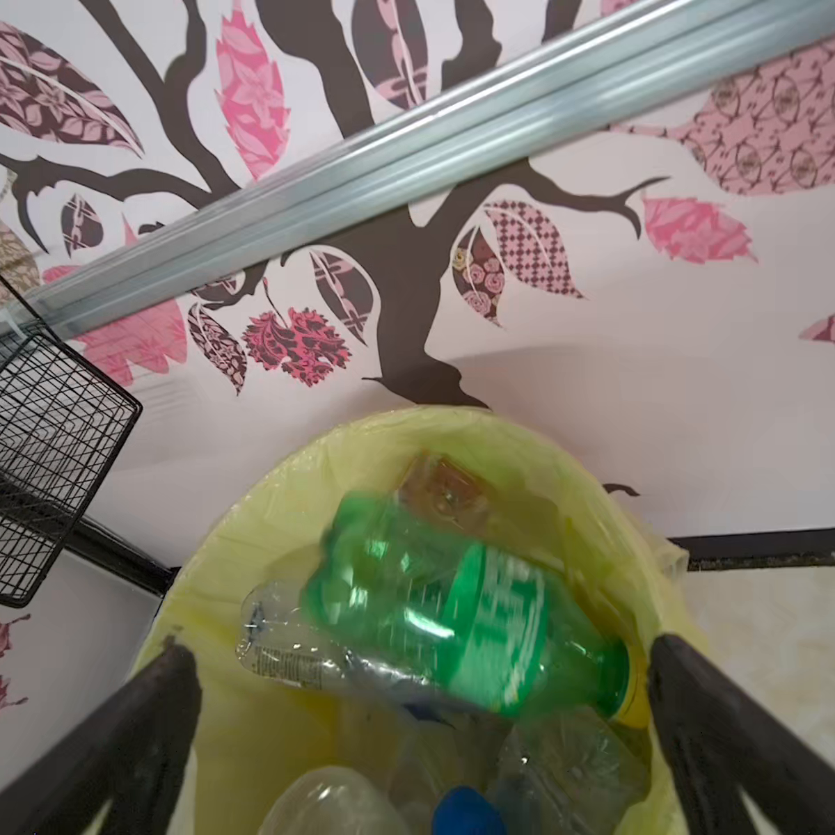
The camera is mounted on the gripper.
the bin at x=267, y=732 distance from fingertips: 27.6 cm
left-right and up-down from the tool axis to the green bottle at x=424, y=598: right by 0.3 cm / down by 7.2 cm
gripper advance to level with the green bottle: 7.8 cm
